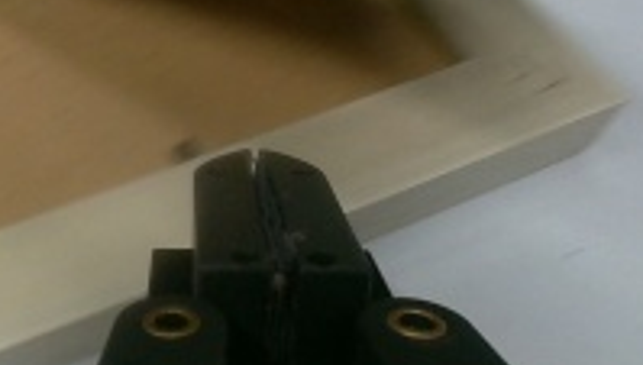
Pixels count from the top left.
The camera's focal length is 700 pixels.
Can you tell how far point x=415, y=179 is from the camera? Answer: about 14.8 centimetres
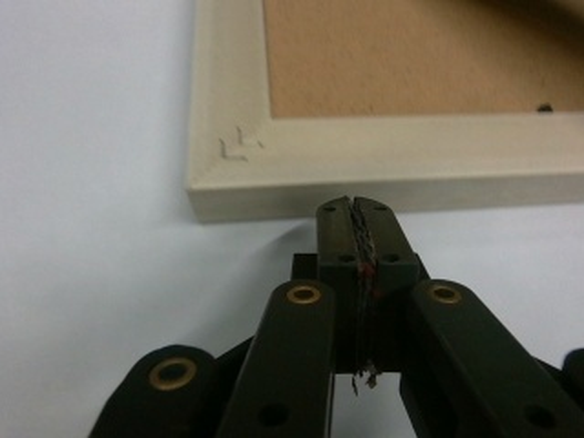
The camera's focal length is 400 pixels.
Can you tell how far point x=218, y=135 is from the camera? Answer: about 15.5 centimetres
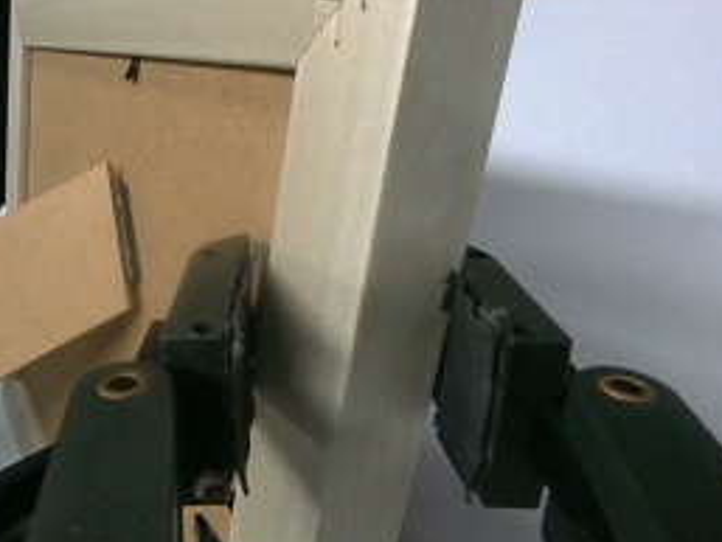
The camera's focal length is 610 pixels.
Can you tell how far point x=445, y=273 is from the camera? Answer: about 9.1 centimetres
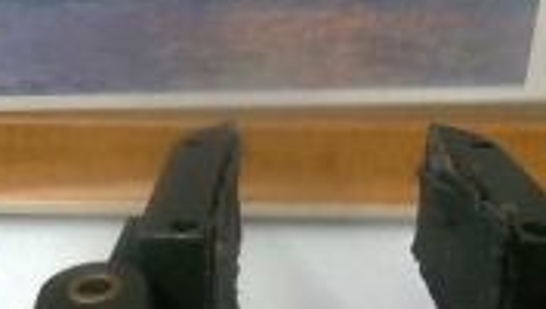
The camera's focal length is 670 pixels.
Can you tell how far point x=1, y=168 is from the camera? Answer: about 20.2 centimetres
